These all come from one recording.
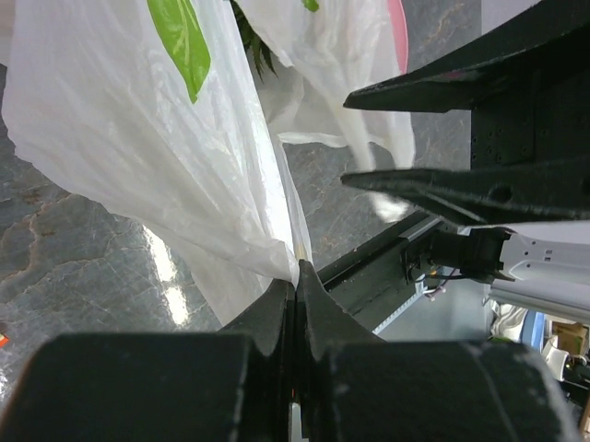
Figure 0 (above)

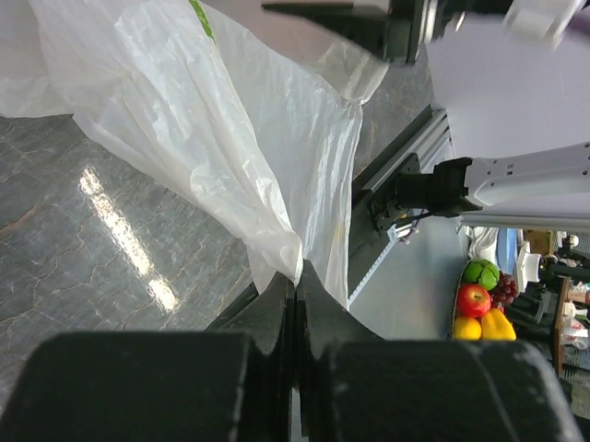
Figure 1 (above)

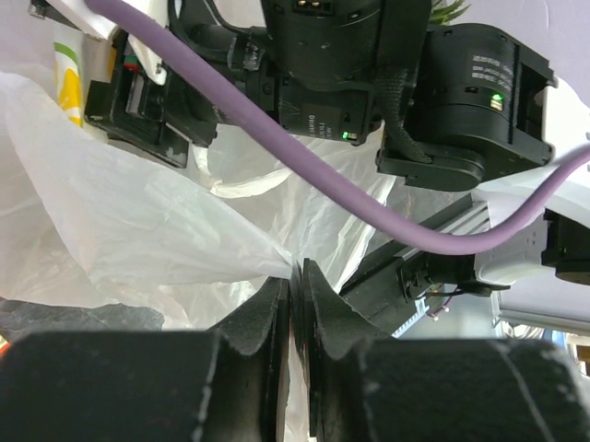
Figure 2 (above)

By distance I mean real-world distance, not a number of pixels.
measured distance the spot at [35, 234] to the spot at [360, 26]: 27.5 centimeters
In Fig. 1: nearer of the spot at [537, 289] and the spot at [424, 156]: The spot at [424, 156]
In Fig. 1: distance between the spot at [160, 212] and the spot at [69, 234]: 7.6 centimeters
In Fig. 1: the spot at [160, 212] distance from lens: 33.0 centimeters
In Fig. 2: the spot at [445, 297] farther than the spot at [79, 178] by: 58.0 centimeters
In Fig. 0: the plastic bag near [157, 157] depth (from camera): 12.7 centimeters
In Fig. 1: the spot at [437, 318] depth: 86.8 centimeters
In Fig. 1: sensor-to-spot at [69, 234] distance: 27.5 centimeters
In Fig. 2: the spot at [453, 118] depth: 17.3 centimeters
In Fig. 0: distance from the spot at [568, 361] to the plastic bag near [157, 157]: 172.1 centimeters
